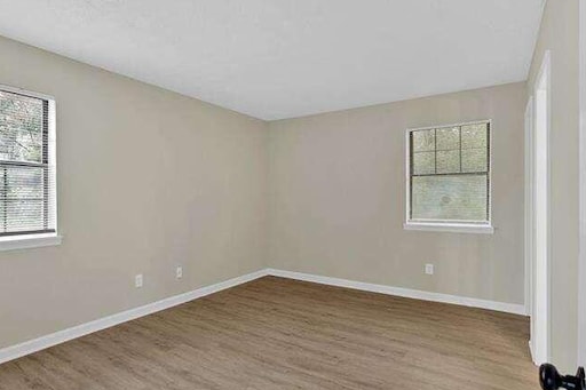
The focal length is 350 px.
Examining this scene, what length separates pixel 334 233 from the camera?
5.05 m

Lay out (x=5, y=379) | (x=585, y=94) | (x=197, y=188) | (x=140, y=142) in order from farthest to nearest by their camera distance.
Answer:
(x=197, y=188), (x=140, y=142), (x=5, y=379), (x=585, y=94)

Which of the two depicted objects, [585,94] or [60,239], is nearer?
[585,94]

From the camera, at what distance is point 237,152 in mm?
5062

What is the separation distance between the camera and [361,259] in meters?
4.81

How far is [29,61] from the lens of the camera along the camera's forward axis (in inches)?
109

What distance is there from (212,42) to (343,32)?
3.41ft

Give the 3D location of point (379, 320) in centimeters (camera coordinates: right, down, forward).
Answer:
(88, 130, 363)

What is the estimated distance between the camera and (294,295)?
14.8 feet

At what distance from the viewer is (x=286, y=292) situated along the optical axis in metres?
4.66

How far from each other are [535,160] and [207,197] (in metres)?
3.47

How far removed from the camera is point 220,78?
363 cm

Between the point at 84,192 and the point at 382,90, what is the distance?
336 cm

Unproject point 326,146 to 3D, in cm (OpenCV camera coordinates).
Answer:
(48, -70, 513)

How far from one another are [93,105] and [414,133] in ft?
12.1

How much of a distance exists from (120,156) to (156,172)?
0.45m

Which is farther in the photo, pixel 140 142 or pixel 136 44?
pixel 140 142

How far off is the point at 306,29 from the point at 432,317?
3076 millimetres

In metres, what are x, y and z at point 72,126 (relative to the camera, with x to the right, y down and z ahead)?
(-2.01, -0.62, 3.07)

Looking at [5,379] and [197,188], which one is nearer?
[5,379]

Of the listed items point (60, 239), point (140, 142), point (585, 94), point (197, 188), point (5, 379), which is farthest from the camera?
point (197, 188)

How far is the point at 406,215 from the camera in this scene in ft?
14.8

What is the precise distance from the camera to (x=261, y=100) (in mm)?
4475
